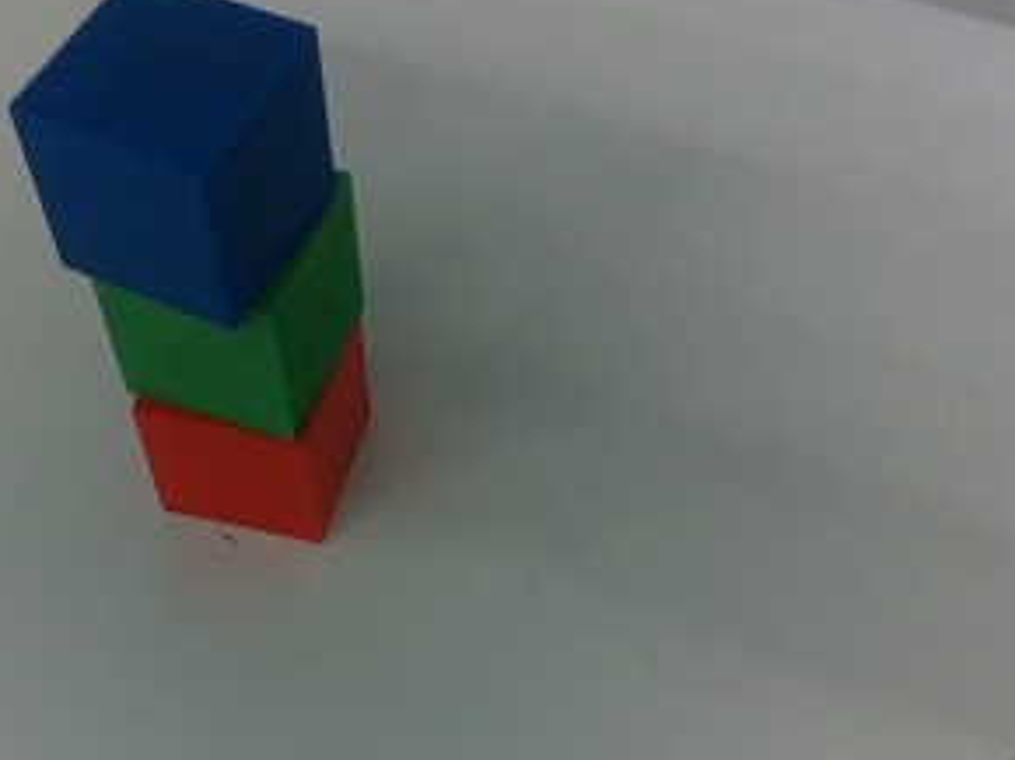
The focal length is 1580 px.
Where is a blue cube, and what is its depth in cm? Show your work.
Location: (169, 117)
Opposite edges: (29, 86), (330, 201)
Apparent span = sqrt((330 - 29)^2 + (201 - 86)^2) = 322 px
True span: about 7.6 cm
Distance from the camera = focal length * true span / apparent span = 1580 * 7.6 / 322 = 37.3 cm
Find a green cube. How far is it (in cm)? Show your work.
Location: (239, 372)
Opposite edges: (131, 387), (358, 286)
Apparent span = sqrt((358 - 131)^2 + (387 - 286)^2) = 248 px
True span: about 6.6 cm
Distance from the camera = focal length * true span / apparent span = 1580 * 6.6 / 248 = 42.0 cm
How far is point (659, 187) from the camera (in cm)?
52.1
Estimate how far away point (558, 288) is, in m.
0.500
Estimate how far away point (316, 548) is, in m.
0.453
